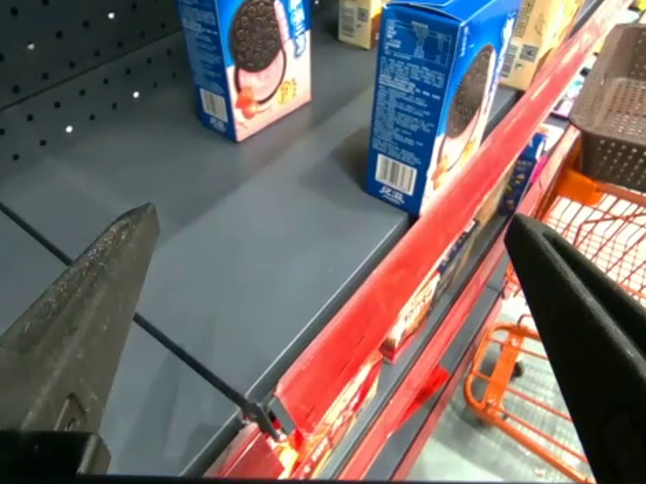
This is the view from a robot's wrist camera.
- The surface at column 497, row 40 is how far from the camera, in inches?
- 11.3 in
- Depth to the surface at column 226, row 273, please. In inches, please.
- 10.8 in
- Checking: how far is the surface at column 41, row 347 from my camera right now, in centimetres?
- 7.5 cm
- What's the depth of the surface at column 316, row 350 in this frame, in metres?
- 0.247 m
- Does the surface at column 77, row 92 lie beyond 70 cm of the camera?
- No
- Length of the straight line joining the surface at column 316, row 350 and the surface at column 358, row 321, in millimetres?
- 39 mm
